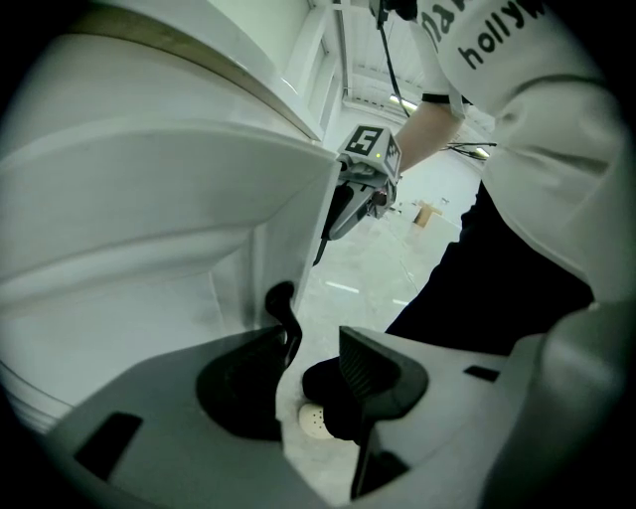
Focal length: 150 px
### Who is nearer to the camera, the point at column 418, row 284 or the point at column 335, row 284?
It's the point at column 335, row 284.

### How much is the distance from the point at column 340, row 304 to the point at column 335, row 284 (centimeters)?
Just about 16.4 cm.

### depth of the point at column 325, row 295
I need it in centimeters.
Close to 90.3 cm.

